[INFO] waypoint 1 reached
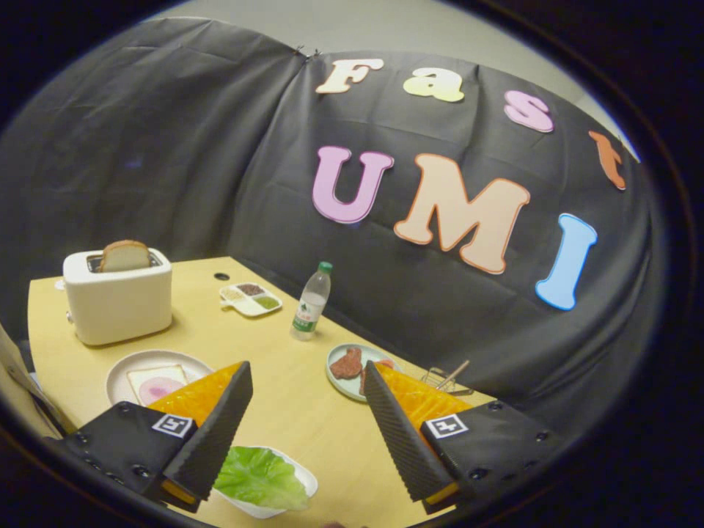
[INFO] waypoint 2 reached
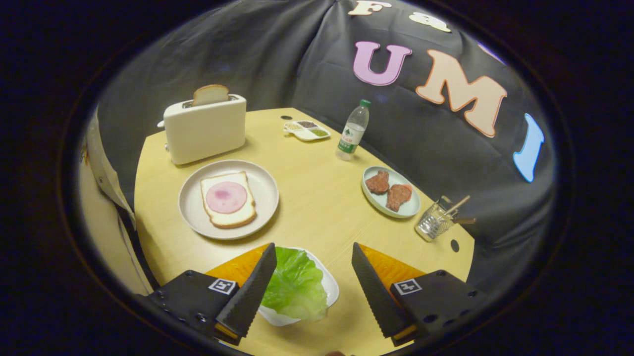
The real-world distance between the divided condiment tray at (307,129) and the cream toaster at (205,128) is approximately 40.1 centimeters.
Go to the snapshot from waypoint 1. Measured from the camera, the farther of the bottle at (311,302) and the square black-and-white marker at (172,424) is the bottle.
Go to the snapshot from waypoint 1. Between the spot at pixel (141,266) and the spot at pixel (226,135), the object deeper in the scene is the spot at pixel (226,135).
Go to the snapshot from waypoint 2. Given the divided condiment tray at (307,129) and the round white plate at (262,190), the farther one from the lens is the divided condiment tray.
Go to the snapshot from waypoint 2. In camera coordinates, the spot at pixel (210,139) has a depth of 32.7 centimeters.
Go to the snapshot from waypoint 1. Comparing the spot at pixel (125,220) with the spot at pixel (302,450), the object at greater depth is the spot at pixel (125,220).
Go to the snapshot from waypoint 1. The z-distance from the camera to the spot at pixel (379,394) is 10.9 centimeters.
